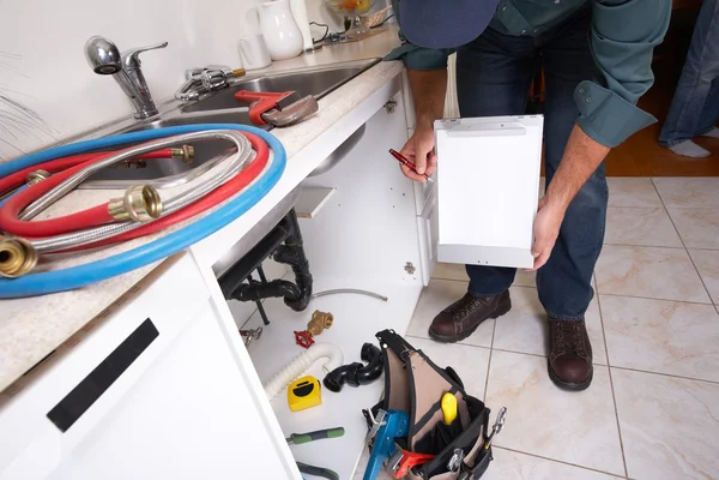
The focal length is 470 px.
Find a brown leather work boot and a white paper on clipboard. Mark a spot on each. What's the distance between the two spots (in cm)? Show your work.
Brown leather work boot: at (467, 316), depth ≈ 128.2 cm
White paper on clipboard: at (488, 189), depth ≈ 97.2 cm
Gap in the image plane ≈ 31.3 cm
Depth gap = 128.2 − 97.2 = 31.0 cm
Straight-line distance = √(gap in the image plane² + depth gap²) = √(31.3² + 31.0²) = 44.1 cm
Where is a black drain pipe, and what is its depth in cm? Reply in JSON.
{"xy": [279, 256], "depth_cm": 119.6}
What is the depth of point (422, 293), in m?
1.484
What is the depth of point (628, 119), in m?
0.773
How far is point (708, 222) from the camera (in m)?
1.585
